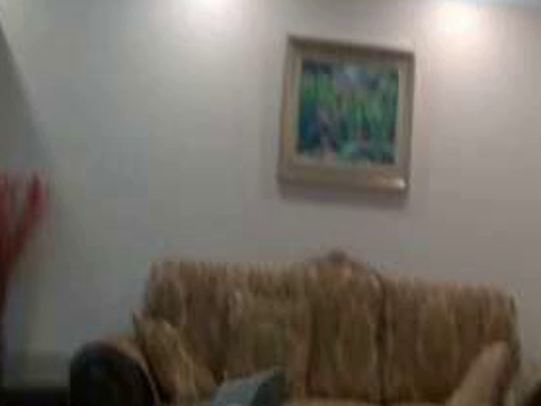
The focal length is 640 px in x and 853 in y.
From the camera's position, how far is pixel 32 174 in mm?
3941

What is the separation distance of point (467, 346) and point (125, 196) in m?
2.070

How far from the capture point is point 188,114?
3905 millimetres

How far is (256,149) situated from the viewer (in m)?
3.859

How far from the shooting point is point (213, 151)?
3.878 meters

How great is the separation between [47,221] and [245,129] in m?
1.171

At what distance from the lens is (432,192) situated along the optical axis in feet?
12.303

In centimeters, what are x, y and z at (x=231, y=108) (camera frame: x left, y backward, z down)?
(21.3, -388.6, -42.9)

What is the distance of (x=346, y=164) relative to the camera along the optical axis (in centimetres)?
381.1

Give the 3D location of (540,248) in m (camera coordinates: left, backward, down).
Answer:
(-1.662, -3.662, 0.217)

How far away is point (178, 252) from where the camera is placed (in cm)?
385.4

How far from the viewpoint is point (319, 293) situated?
350.5 cm

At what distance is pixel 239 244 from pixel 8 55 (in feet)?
5.137

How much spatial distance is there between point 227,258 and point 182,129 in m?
0.633

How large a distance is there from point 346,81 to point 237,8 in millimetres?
740

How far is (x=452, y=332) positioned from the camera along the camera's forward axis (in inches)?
132.81

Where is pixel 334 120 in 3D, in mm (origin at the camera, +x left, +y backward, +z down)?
(-402, -3830, -381)

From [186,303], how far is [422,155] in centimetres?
151.5
